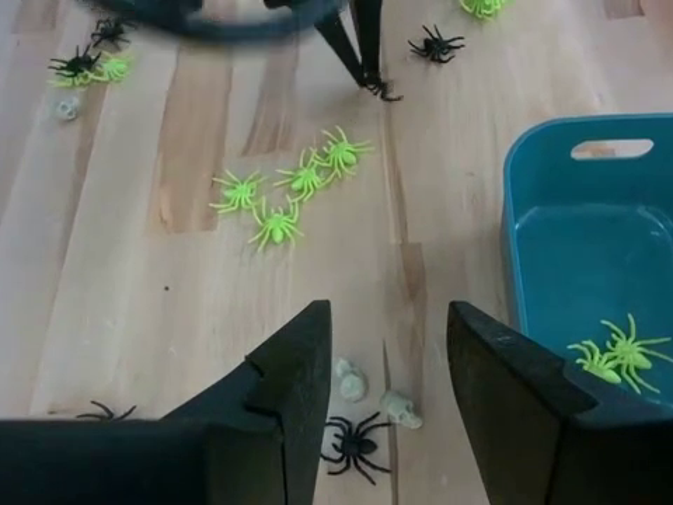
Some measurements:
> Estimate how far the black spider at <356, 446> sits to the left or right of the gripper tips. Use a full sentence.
Measured sideways from the fingers, the position of the black spider at <356, 446> is 1.0 cm to the left.
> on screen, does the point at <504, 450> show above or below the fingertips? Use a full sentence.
The point at <504, 450> appears below the fingertips in the shot.
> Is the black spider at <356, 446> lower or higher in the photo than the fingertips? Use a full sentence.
In the photo, the black spider at <356, 446> appears lower than the fingertips.
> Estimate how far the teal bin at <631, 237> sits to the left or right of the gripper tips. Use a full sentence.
Measured sideways from the fingers, the position of the teal bin is 12.2 cm to the right.
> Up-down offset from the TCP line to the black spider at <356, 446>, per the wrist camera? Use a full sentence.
On the wrist cam picture, the black spider at <356, 446> is away from where the fingers aim, vertically, by 9.3 cm down.
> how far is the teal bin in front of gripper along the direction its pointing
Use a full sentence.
Looking down the gripper's axis, the fingertips are behind the teal bin by 11.0 cm.
